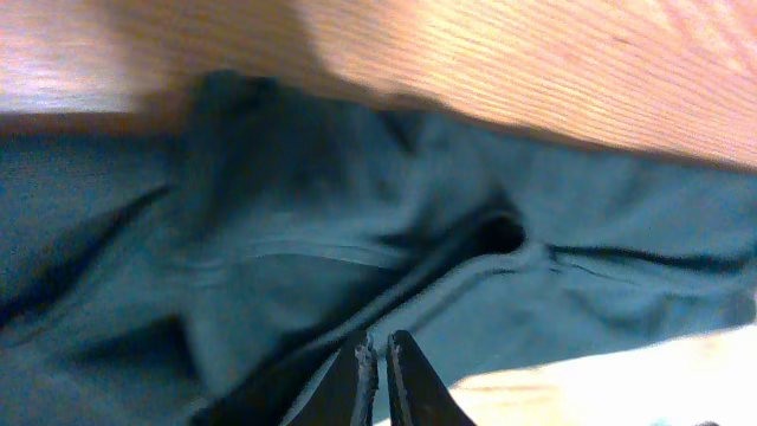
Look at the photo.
Compared with the jaws, the black garment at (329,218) is off to the left.
The remaining forward travel before the fingers are even with the black garment is 6.8 cm.
